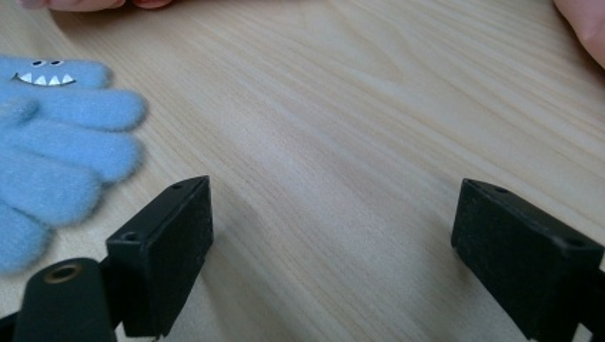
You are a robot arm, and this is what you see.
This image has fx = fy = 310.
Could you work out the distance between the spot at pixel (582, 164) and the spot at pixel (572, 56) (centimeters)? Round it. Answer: ~6 centimeters
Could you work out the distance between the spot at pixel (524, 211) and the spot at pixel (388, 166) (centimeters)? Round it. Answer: ~5 centimeters
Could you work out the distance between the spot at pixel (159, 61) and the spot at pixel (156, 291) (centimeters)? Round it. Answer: ~12 centimeters
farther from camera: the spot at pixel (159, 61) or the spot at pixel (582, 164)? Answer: the spot at pixel (159, 61)
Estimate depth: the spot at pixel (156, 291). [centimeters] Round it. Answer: ~6 centimeters
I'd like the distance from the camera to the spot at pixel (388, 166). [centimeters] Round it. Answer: ~12 centimeters
